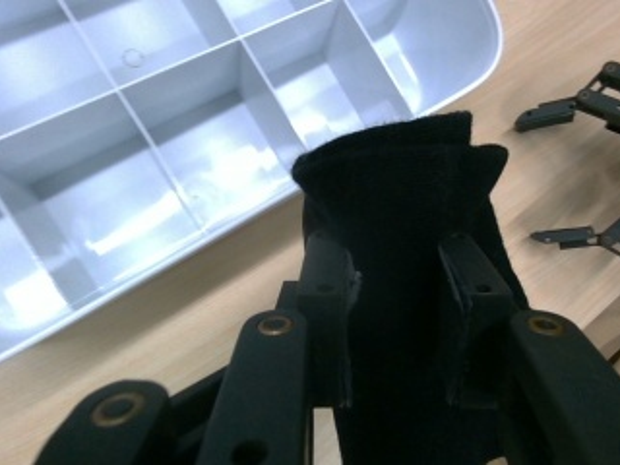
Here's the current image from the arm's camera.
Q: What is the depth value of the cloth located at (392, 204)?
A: 9.0 cm
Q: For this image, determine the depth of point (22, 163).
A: 20.5 cm
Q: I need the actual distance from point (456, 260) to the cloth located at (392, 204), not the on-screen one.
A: 1.8 cm
